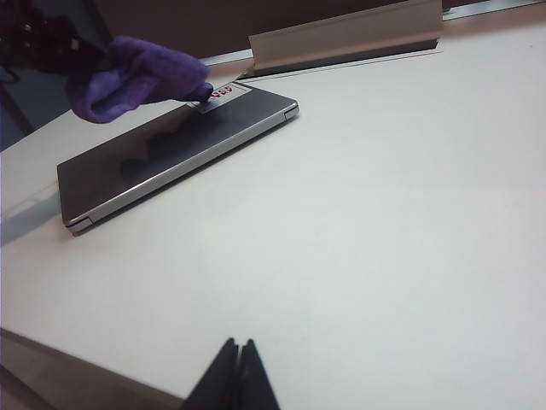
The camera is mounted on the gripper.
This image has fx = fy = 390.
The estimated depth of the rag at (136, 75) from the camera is 48.8 cm.
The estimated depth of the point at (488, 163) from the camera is 33.7 cm.
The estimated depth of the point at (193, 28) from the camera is 88.1 cm.
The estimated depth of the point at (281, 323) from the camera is 26.3 cm.
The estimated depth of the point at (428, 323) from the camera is 23.2 cm.
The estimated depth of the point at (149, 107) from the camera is 77.9 cm.
